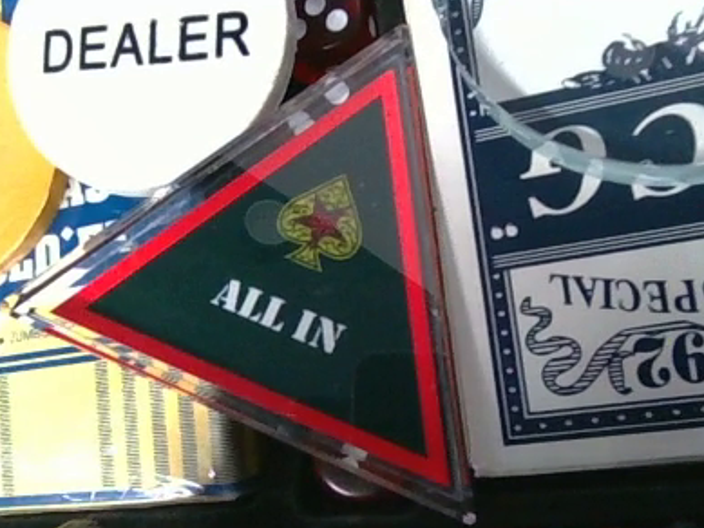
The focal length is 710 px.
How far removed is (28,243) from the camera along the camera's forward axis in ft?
0.387

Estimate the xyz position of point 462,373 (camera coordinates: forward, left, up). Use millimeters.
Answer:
(94, -15, -15)

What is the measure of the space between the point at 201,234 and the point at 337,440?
0.035 meters

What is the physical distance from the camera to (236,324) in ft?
0.327

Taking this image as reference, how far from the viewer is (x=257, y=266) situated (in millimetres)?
101

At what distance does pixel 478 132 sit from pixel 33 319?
0.221 ft

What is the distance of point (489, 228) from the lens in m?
0.095

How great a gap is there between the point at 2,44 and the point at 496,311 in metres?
0.093

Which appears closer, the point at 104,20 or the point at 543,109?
the point at 543,109

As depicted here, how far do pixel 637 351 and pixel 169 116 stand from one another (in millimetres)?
74

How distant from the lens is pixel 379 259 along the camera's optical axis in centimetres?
9.9

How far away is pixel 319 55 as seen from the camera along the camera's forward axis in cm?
11.5

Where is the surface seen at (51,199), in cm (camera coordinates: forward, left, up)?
(11.7, 4.9, 1.0)

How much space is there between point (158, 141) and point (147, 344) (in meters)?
0.030

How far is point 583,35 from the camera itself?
0.295ft

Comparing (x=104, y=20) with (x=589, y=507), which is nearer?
(x=589, y=507)

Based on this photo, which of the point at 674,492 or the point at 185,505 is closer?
the point at 674,492

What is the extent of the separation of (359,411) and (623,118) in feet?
0.167

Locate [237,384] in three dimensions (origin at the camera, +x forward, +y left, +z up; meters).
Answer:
(0.098, 0.016, -0.017)

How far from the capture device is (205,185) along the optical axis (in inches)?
4.10

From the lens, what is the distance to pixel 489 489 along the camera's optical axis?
0.309 feet
